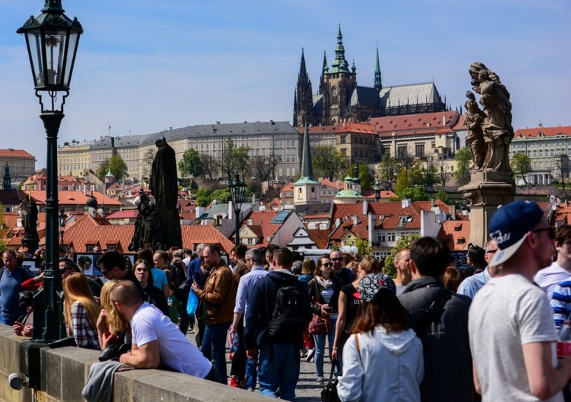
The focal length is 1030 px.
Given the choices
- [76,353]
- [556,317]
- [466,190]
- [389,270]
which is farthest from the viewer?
[389,270]

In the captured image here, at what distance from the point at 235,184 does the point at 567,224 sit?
1597 centimetres

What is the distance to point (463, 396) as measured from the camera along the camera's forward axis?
197 inches

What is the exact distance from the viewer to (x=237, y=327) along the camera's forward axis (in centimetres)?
903

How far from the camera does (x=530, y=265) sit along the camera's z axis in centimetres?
359

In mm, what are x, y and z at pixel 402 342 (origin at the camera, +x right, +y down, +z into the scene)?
(549, 661, 4832)

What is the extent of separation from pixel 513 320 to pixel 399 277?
8.95 ft

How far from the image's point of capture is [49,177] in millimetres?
8492

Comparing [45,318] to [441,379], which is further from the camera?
[45,318]

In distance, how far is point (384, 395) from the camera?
15.7ft

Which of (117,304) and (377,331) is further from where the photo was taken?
(117,304)

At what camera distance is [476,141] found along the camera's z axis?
12.8 m

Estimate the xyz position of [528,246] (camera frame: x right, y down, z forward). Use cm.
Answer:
(85, 16, 359)

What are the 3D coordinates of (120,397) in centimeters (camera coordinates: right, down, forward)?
(-101, 120, 631)

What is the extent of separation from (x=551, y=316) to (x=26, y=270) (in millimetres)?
8565

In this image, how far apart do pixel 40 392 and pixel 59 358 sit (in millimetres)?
808

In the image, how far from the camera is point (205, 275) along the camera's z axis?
1067 cm

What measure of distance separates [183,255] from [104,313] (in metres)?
8.37

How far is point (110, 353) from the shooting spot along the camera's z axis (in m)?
6.48

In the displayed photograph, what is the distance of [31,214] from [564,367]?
26.2 m

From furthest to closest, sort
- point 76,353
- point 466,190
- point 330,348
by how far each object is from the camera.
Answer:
point 466,190 > point 330,348 > point 76,353

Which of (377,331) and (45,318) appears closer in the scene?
(377,331)

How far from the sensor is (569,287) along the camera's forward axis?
456cm
